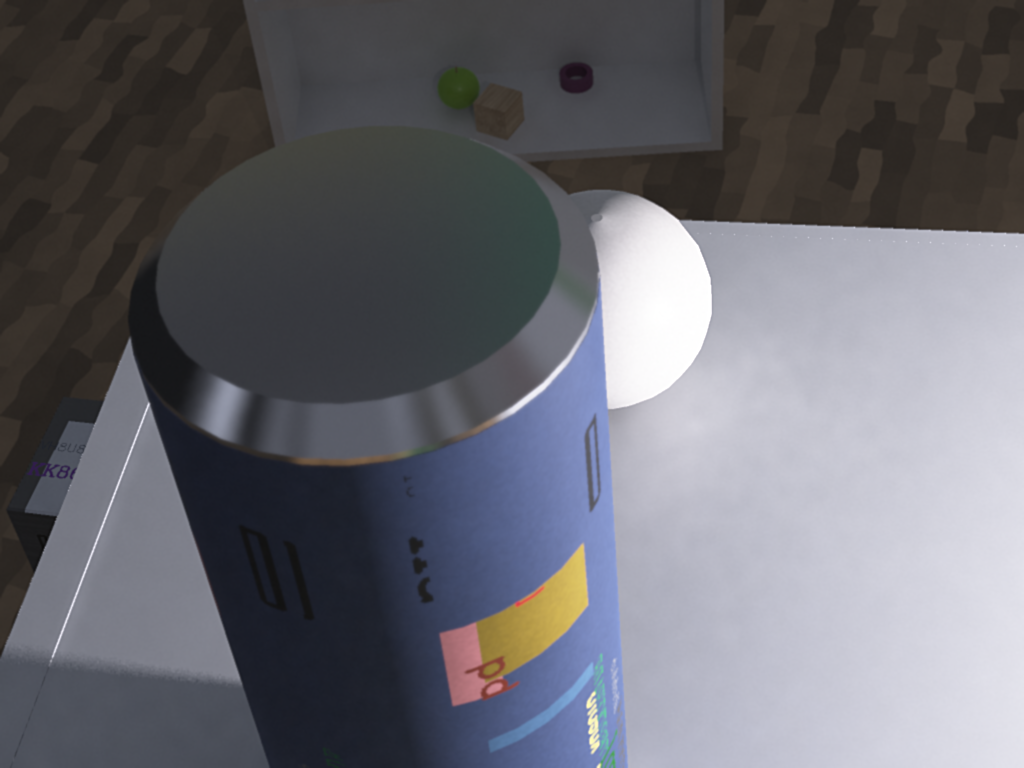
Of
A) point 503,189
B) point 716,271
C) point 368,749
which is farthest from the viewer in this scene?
point 716,271

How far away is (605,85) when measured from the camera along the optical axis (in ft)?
8.569

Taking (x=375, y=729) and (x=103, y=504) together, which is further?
(x=103, y=504)

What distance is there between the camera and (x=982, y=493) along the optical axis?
0.339 metres

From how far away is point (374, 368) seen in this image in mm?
187

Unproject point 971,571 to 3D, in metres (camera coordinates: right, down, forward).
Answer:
(0.084, 0.034, 0.327)

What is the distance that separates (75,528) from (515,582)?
167 millimetres

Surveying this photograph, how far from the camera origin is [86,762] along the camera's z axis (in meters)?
0.314

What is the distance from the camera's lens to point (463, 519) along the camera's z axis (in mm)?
194

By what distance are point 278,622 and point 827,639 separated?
0.455ft

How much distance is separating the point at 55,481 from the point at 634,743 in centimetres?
34.5

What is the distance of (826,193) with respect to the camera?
2.438m

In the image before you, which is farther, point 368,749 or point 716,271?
point 716,271

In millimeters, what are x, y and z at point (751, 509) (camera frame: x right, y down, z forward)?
(45, 24, 341)

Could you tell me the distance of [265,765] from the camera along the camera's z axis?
12.24 inches

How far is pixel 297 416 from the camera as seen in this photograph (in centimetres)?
18.4

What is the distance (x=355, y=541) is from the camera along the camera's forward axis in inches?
7.62

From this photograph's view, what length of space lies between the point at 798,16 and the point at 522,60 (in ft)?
1.418

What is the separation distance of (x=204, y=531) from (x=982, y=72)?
253.0 centimetres

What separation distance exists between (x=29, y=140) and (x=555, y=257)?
2582mm

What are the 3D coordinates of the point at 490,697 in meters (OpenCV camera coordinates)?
(-0.003, 0.038, 0.219)

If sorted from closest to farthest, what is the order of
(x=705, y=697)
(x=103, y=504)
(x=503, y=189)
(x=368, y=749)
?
(x=503, y=189) < (x=368, y=749) < (x=705, y=697) < (x=103, y=504)

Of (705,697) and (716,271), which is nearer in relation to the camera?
(705,697)
